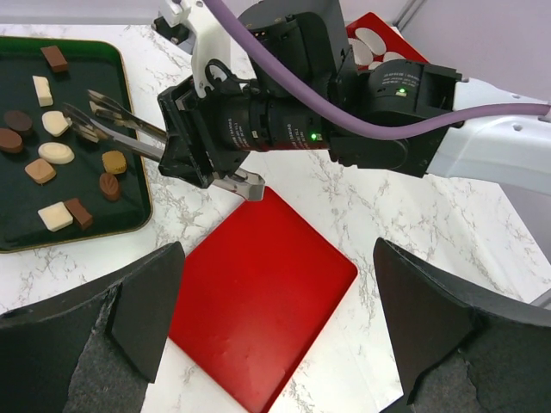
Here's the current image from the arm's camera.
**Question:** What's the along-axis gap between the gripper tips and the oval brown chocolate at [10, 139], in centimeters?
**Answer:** The axial distance from the jaws to the oval brown chocolate at [10, 139] is 24.4 centimeters.

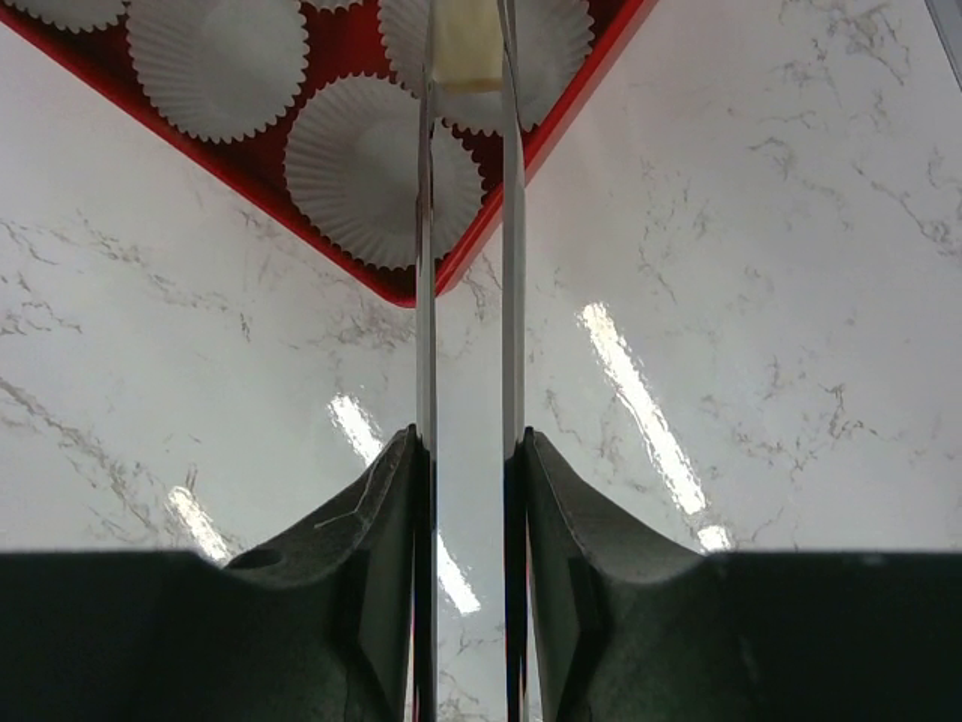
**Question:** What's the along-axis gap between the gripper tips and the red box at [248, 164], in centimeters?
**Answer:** The axial distance from the jaws to the red box at [248, 164] is 13.2 centimeters.

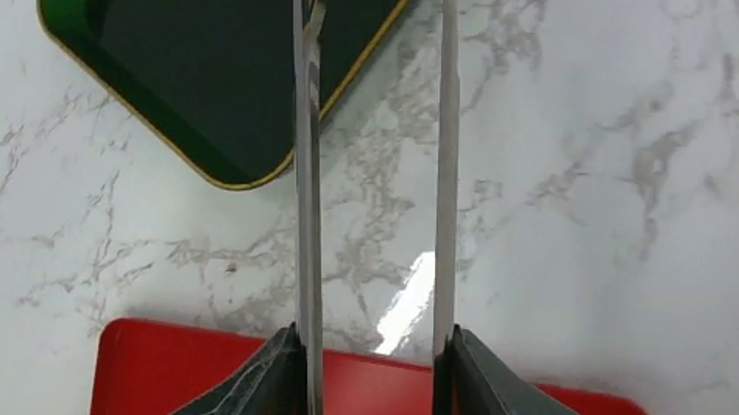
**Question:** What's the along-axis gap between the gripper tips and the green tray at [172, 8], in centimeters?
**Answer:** The axial distance from the jaws to the green tray at [172, 8] is 21.4 centimeters.

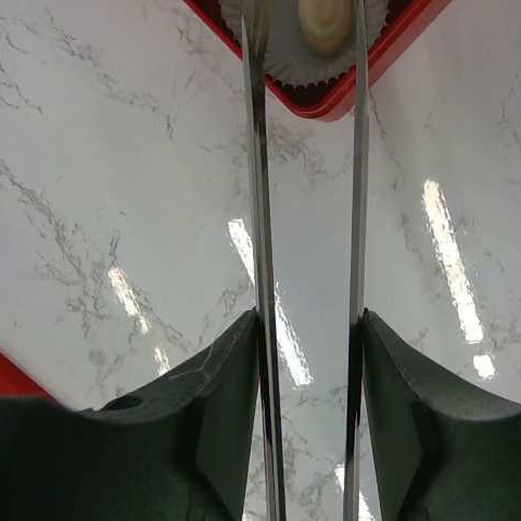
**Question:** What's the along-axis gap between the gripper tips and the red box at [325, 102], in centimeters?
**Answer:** The axial distance from the jaws to the red box at [325, 102] is 8.1 centimeters.

